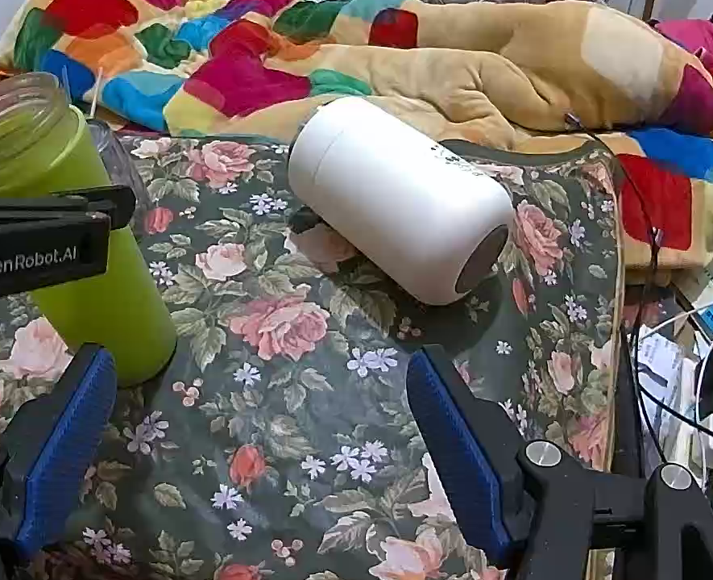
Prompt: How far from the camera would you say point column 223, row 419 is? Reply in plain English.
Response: Seen from the camera, point column 223, row 419 lies at a depth of 26.6 centimeters.

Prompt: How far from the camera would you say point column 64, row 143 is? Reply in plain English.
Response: Seen from the camera, point column 64, row 143 lies at a depth of 15.9 centimeters.

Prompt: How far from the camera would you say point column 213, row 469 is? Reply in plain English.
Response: Seen from the camera, point column 213, row 469 lies at a depth of 24.8 centimeters.

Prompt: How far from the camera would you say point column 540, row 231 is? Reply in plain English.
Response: Seen from the camera, point column 540, row 231 lies at a depth of 39.3 centimeters.

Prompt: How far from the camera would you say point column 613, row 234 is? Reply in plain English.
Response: Seen from the camera, point column 613, row 234 lies at a depth of 42.4 centimeters.

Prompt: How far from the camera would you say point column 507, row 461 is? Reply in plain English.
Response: Seen from the camera, point column 507, row 461 lies at a depth of 8.2 centimeters.

